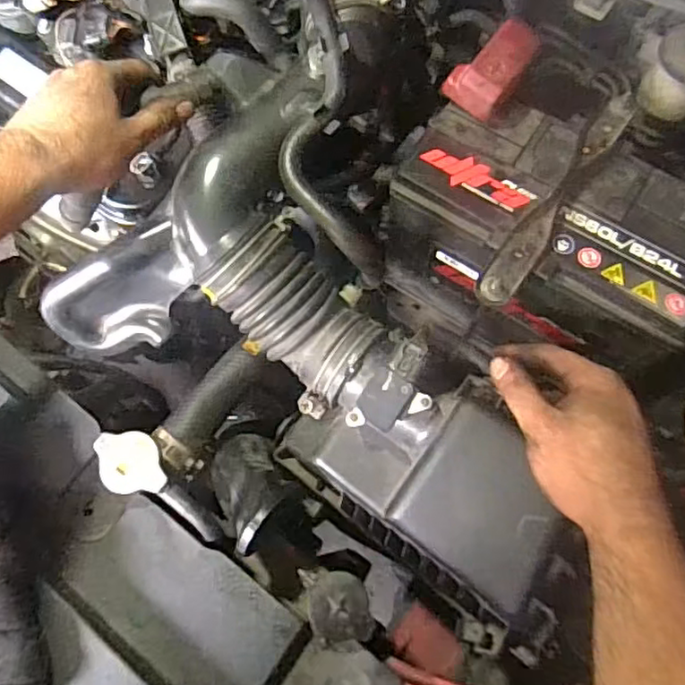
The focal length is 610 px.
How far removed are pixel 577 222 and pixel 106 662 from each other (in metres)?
0.44

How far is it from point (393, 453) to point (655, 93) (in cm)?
34.8

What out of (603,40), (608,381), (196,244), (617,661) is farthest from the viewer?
(603,40)

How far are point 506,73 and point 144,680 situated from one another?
486 millimetres

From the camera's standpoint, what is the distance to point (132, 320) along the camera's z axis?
1.587ft

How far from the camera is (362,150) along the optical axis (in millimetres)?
562

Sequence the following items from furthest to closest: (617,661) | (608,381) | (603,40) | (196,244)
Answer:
(603,40)
(196,244)
(608,381)
(617,661)

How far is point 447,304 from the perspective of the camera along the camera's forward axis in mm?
592

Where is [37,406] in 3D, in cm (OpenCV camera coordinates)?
(-23.6, 4.5, 48.6)

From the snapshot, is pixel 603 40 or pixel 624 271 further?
pixel 603 40

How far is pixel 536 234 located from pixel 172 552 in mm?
349

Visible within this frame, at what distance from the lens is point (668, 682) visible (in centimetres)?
32.0

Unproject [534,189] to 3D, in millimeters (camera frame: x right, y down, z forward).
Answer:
(140, -114, 435)

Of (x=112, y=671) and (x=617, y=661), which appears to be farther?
(x=112, y=671)

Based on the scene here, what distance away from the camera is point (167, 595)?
46.6 centimetres

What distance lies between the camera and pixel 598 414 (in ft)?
1.18

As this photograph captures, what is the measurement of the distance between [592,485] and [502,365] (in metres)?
0.09

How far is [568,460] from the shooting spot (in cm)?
36.2

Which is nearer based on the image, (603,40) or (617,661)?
(617,661)

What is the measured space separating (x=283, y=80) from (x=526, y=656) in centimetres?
44.5

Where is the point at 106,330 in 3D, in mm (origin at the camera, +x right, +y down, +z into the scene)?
(-184, -12, 480)

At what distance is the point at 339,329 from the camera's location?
447mm

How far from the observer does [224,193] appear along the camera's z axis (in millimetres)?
424
